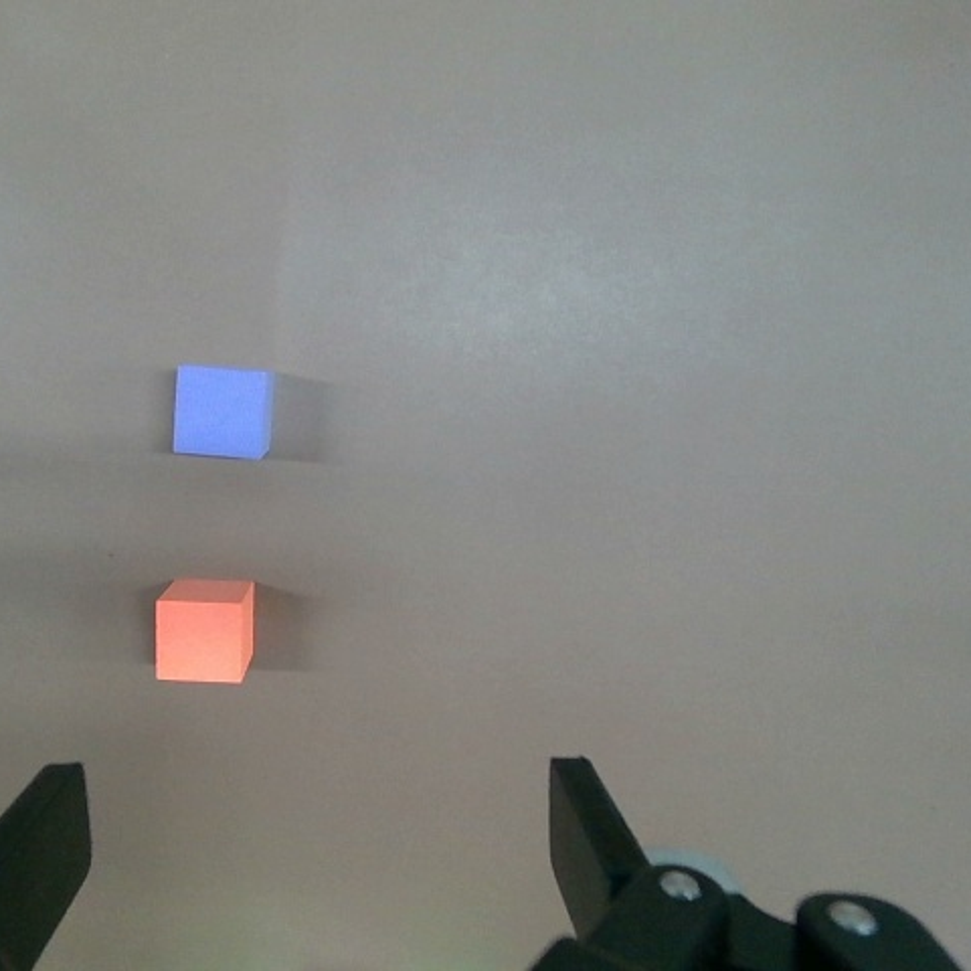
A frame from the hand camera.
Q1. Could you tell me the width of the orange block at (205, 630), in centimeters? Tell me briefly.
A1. Width-wise, the orange block at (205, 630) comes in at 7.1 centimeters.

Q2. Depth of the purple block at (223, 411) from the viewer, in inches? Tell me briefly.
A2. Relative to the camera, the purple block at (223, 411) sits at a depth of 20.8 inches.

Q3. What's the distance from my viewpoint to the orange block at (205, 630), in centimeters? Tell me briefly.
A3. The estimated depth of the orange block at (205, 630) from the camera is 56.0 centimeters.

